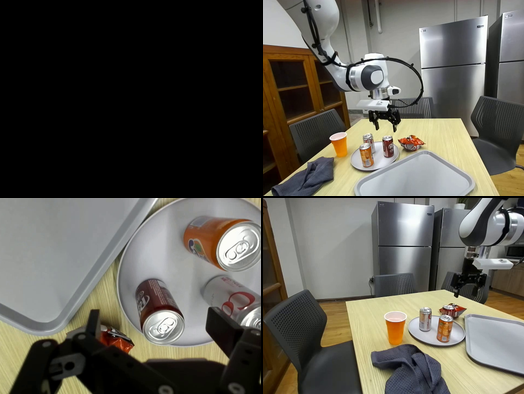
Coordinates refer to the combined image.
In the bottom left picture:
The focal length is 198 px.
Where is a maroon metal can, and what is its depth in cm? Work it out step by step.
Position in the image: (158, 308)
Endpoints: (139, 322), (175, 302)
Size in pixels = sqrt((175 - 139)**2 + (322 - 302)**2) = 41 px
Real size ~ 5.4 cm
Depth = focal length * real size / size in pixels = 198 * 5.4 / 41 = 26.1 cm
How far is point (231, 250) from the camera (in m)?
0.214
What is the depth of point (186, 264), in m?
0.326
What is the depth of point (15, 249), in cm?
30.7
